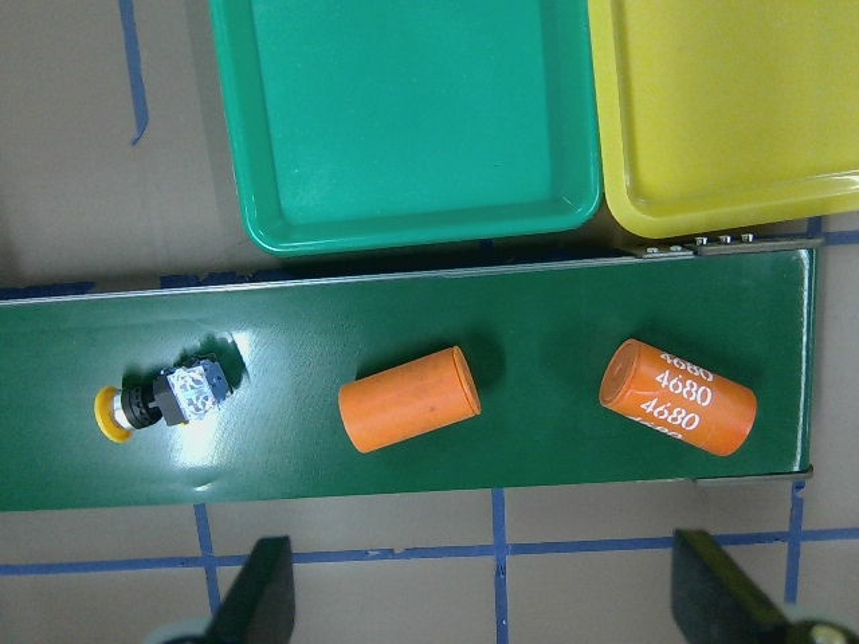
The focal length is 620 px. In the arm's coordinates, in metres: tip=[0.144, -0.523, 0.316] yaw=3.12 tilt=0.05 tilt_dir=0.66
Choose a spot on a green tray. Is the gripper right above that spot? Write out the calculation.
Green tray: at (392, 124)
Where the gripper would land: (467, 358)
Error right in the image: about -0.050 m
Error up in the image: about 0.156 m
Image right, in the arm's axes = (cos(yaw), sin(yaw)) = (cos(3.12), sin(3.12)) = (-1.000, 0.022)
Image up, in the arm's axes = (-sin(yaw), cos(yaw)) = (-0.022, -1.000)
Move = error right * image right + error up * image up = -0.050 * (-1.000, 0.022) + 0.156 * (-0.022, -1.000) = (0.047, -0.157) m
New position = tip + move = (0.144, -0.523) + (0.047, -0.157) = (0.191, -0.680) m
Length of the move = sqrt(0.047^2 + (-0.157)^2) = 0.164 m
Lined up (within 0.02 m)? 0.164 >= 0.02, so no
